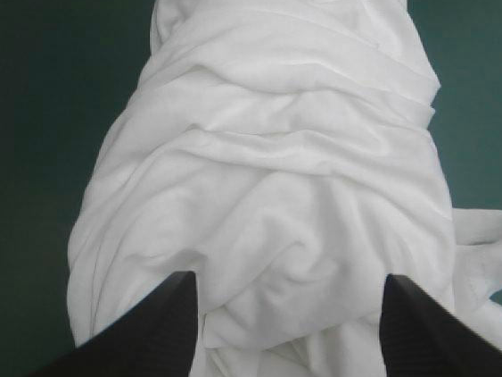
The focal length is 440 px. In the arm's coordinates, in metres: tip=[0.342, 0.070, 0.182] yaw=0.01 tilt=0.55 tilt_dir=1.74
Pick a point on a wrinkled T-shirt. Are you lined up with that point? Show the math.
Wrinkled T-shirt: at (285, 190)
Going straight down, the gripper lands at: (301, 291)
Error right in the image: about -0.009 m
Error up in the image: about 0.044 m
Image right, in the arm's axes = (cos(yaw), sin(yaw)) = (cos(0.01), sin(0.01)) = (1.000, 0.010)
Image up, in the arm's axes = (-sin(yaw), cos(yaw)) = (-0.010, 1.000)
Move = error right * image right + error up * image up = -0.009 * (1.000, 0.010) + 0.044 * (-0.010, 1.000) = (-0.009, 0.044) m
Target = tip + move = (0.342, 0.070) + (-0.009, 0.044) = (0.333, 0.114) m
Length of the move = sqrt((-0.009)^2 + 0.044^2) = 0.045 m
Lined up (within 0.02 m)? 0.045 >= 0.02, so no
